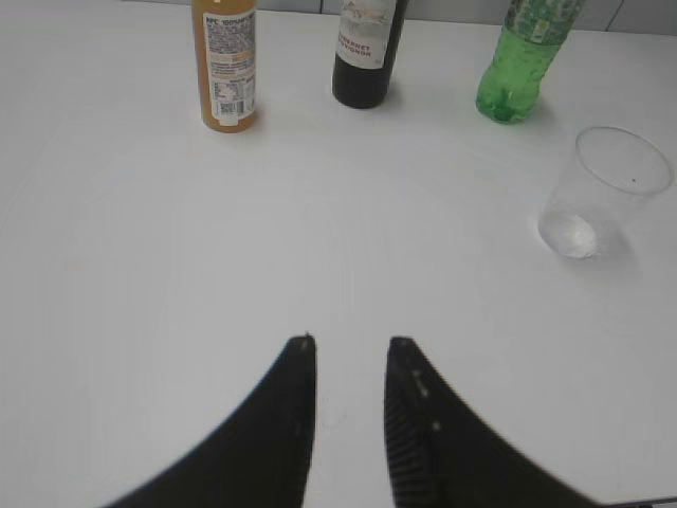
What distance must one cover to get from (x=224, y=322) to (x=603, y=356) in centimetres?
26.9

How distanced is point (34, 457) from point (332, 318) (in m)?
0.192

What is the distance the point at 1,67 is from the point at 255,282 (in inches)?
13.54

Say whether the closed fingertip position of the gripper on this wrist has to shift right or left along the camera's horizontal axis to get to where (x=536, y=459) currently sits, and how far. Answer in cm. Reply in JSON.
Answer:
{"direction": "right", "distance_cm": 12.0}

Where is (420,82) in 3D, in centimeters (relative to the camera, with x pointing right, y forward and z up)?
(9.0, 57.4, 17.0)

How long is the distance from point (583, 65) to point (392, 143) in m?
0.312

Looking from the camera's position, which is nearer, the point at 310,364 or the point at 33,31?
the point at 310,364

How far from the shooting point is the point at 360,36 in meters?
0.470

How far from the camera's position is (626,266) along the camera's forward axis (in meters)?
0.435

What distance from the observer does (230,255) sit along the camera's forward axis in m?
0.390

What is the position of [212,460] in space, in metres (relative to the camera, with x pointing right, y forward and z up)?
(-0.017, 0.071, -0.030)

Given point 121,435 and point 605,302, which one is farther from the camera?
point 605,302

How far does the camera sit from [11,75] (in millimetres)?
490

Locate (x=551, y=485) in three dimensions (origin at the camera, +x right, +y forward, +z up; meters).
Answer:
(0.027, 0.066, -0.031)

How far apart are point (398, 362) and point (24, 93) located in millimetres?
502

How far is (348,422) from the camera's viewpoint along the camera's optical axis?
1.054 ft

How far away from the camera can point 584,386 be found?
358 mm

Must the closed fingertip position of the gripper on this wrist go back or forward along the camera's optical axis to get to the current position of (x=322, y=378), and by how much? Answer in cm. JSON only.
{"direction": "forward", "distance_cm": 21.7}

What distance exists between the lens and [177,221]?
404 millimetres

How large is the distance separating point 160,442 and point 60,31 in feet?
1.483

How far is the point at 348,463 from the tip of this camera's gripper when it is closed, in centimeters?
21.2

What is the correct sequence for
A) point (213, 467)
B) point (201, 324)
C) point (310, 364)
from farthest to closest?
point (201, 324), point (310, 364), point (213, 467)

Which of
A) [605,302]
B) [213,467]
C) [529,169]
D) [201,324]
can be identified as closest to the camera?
[213,467]

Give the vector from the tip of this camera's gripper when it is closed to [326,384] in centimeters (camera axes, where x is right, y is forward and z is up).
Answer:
(-1.0, 21.5, -6.3)

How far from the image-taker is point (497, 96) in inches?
20.93

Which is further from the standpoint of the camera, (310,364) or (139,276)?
(139,276)

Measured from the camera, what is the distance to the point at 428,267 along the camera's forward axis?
0.407m
